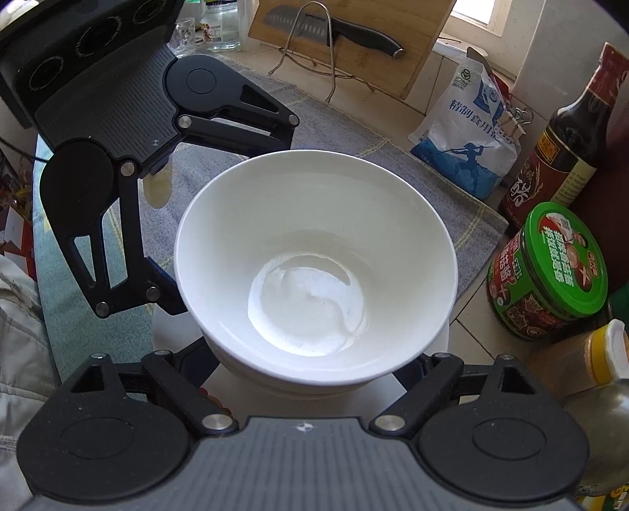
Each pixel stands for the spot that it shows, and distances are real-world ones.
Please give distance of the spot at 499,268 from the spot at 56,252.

44.5 cm

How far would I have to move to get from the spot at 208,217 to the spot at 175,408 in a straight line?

7.9 cm

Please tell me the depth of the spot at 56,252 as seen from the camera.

23.6 cm

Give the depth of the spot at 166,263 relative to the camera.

23.5 cm

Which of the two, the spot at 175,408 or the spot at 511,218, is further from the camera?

the spot at 511,218

